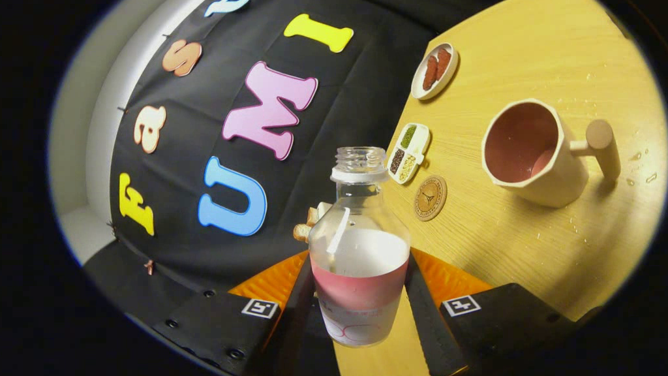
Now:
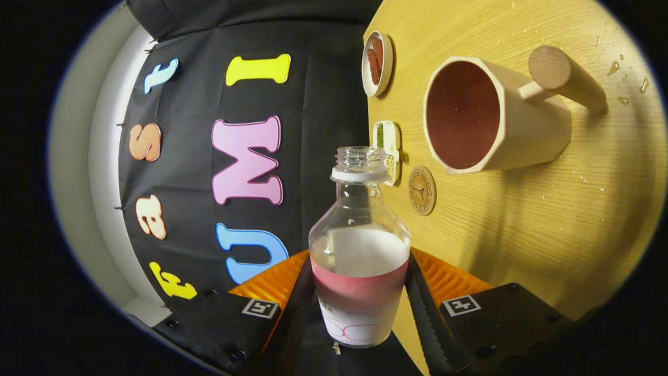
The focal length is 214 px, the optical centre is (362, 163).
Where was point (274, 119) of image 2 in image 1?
[314, 81]
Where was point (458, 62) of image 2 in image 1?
[535, 104]
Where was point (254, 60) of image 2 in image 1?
[319, 23]
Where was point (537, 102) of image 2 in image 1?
[576, 156]
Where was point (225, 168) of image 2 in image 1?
[246, 106]
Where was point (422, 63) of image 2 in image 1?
[480, 89]
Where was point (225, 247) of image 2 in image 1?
[208, 182]
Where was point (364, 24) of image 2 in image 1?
[435, 32]
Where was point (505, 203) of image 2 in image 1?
[504, 230]
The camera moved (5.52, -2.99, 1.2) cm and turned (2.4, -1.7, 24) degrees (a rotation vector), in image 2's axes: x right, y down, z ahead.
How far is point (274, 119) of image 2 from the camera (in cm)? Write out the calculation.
Same point in image 1: (314, 81)
Lens distortion: too large to triangulate
Estimated depth ≈ 73.7 cm
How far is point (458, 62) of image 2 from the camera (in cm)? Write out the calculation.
Same point in image 1: (535, 104)
Lens distortion: too large to triangulate
Estimated depth ≈ 12.5 cm
